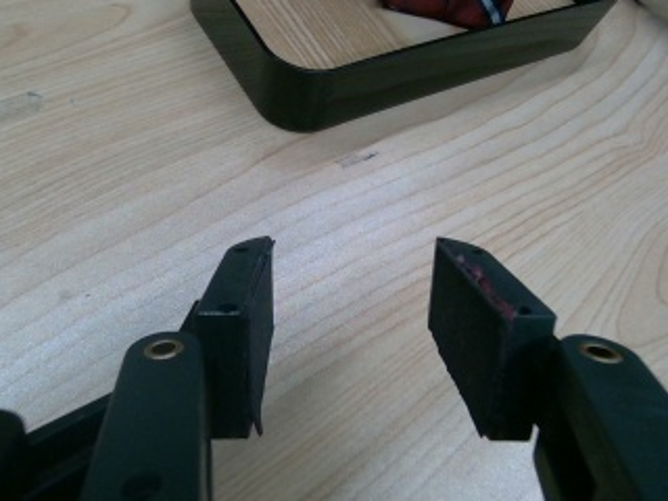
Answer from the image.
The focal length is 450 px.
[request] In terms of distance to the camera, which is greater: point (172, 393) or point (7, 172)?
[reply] point (7, 172)
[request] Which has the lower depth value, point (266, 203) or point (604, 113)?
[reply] point (266, 203)
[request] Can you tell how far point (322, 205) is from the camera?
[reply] ~16.2 centimetres
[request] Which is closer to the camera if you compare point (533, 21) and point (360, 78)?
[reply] point (360, 78)
